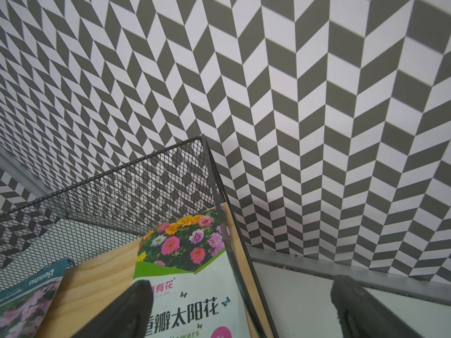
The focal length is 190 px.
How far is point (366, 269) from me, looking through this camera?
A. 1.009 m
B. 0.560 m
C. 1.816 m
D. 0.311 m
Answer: D. 0.311 m
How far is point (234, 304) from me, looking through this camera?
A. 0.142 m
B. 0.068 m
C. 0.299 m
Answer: A. 0.142 m
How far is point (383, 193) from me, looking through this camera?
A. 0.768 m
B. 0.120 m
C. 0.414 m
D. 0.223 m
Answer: D. 0.223 m
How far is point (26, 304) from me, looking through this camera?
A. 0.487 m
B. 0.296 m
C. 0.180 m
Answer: C. 0.180 m
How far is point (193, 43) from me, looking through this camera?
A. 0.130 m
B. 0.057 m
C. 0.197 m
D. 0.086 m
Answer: C. 0.197 m
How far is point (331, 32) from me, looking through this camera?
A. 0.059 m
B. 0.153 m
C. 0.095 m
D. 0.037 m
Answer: B. 0.153 m
